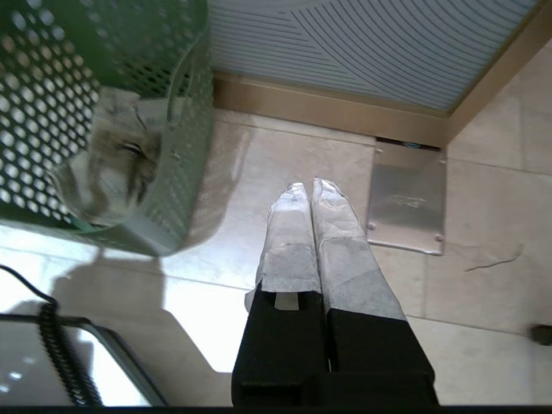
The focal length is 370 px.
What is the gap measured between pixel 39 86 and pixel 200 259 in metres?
0.40

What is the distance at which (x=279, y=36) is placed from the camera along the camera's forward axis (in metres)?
0.58

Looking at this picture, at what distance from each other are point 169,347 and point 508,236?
722 millimetres

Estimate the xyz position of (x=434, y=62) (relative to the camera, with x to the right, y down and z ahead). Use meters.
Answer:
(0.246, -0.225, 0.574)

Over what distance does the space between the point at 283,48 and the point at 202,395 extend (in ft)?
2.03

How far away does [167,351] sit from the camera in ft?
2.22

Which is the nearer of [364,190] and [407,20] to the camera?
[407,20]

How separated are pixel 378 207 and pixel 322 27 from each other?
416 mm

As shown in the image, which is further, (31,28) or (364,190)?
(364,190)

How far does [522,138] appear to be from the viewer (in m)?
0.84

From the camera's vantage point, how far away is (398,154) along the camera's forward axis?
0.86 m

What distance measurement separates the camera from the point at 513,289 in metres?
0.74

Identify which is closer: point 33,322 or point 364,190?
point 33,322

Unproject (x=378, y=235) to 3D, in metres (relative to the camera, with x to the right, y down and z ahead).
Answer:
(0.222, 0.062, 0.803)

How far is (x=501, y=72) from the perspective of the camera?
573 millimetres

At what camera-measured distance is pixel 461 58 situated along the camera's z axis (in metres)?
0.55

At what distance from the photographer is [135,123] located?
712 millimetres

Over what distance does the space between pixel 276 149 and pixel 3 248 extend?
563 mm

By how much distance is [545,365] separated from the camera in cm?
69.0

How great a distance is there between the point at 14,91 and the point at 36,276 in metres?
0.33

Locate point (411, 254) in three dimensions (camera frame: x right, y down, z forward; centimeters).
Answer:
(28.2, 9.9, 77.1)
